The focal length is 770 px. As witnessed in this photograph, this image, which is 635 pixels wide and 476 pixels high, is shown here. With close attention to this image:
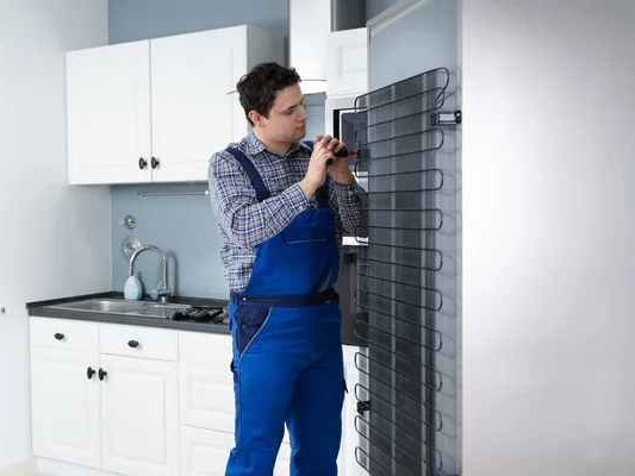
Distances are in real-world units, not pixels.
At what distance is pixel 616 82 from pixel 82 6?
306 cm

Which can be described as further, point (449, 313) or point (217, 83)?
point (217, 83)

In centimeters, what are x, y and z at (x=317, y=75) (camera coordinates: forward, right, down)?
(289, 0, -61)

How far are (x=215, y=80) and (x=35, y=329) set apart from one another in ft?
4.64

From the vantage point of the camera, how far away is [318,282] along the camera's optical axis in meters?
1.99

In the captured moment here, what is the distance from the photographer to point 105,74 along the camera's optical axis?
11.7 ft

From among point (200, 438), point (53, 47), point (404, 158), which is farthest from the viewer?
point (53, 47)

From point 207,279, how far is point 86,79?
111 centimetres

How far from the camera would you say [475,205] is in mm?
1419

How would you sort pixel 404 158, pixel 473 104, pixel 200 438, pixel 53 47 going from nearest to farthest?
pixel 473 104 → pixel 404 158 → pixel 200 438 → pixel 53 47

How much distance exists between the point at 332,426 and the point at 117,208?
233cm

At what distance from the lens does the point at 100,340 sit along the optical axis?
3.32 metres

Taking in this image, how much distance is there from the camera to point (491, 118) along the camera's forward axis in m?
1.42

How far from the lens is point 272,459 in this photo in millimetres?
1944

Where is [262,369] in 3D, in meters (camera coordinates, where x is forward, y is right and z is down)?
(1.91, -0.14, 0.33)

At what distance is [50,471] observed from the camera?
354cm

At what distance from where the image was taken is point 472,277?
4.66 feet

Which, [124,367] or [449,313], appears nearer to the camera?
[449,313]

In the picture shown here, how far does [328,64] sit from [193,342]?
1.20 metres

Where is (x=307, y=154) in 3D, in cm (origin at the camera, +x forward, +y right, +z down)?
(215, -3, -23)

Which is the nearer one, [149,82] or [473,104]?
[473,104]

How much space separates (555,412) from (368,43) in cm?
99

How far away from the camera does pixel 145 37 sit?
3.82 metres
